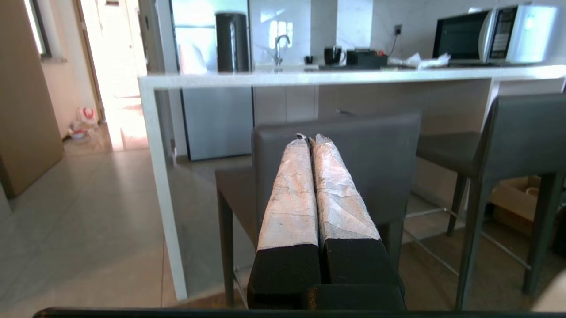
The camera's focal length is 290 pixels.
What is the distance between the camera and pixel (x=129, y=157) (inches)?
About 109.8 inches
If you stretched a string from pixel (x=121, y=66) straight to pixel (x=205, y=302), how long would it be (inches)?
About 167.4 inches
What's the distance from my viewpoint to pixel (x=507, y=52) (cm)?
About 139.1 centimetres
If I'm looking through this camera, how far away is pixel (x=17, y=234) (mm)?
About 1536 millimetres
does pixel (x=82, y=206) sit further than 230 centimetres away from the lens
No
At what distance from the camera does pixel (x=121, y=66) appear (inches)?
About 166.7 inches
